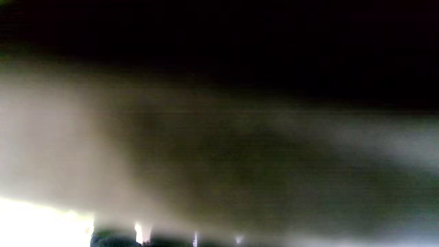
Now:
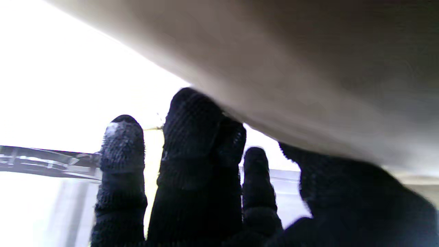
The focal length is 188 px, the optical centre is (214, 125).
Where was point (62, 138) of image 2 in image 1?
out of view
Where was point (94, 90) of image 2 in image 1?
out of view
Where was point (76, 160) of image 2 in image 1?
out of view
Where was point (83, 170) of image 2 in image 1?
out of view
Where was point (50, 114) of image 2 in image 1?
out of view
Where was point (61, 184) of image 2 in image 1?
out of view
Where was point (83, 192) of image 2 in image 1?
out of view
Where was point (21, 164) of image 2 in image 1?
out of view
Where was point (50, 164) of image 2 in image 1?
out of view
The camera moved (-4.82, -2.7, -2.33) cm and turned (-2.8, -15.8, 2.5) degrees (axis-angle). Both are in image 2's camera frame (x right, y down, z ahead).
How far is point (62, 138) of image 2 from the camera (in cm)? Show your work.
Same point in image 1: out of view, so can't triangulate
Depth ~ 30.3 cm
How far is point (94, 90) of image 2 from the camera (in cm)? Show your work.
Same point in image 1: out of view, so can't triangulate
Depth ~ 18.9 cm
